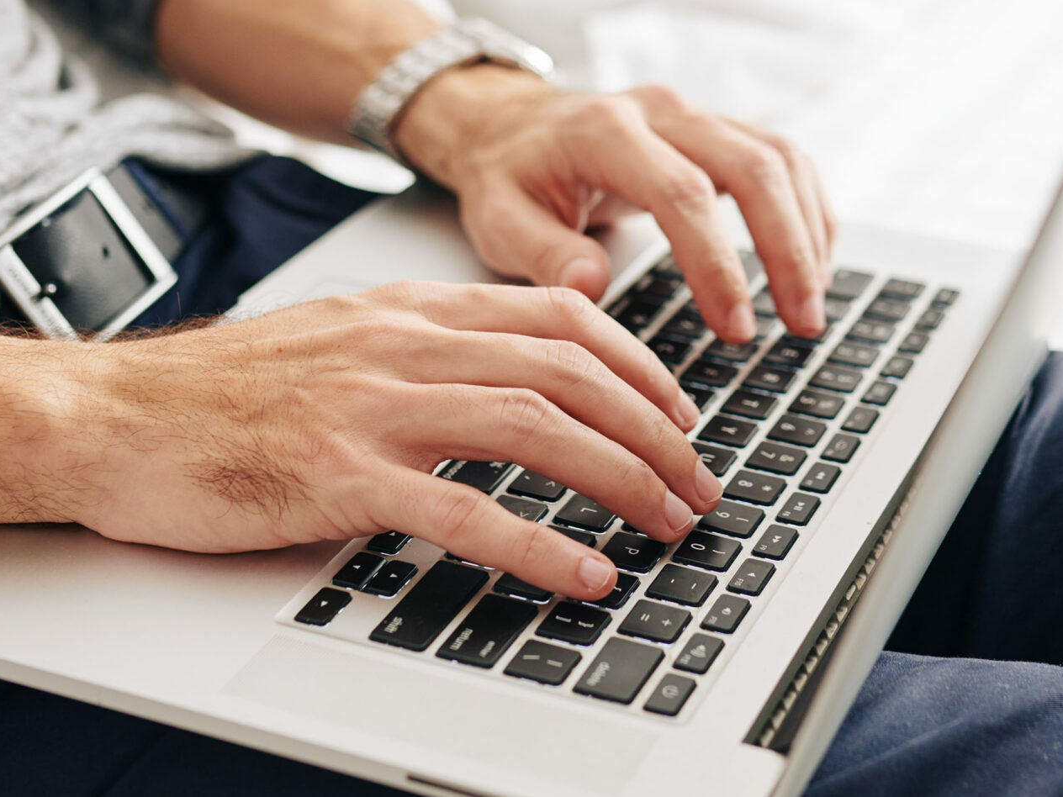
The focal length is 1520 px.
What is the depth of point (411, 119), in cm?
57.7
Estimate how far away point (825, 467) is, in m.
0.417
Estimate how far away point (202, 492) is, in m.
0.378
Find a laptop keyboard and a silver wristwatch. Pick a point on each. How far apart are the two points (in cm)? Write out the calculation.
Laptop keyboard: at (725, 556), depth ≈ 38.1 cm
Silver wristwatch: at (429, 67), depth ≈ 58.2 cm
Difference across the image ≈ 20.1 cm
Depth difference = 58.2 - 38.1 = 20.1 cm
Distance = √(difference across the image² + depth difference²) = √(20.1² + 20.1²) = 28.4 cm
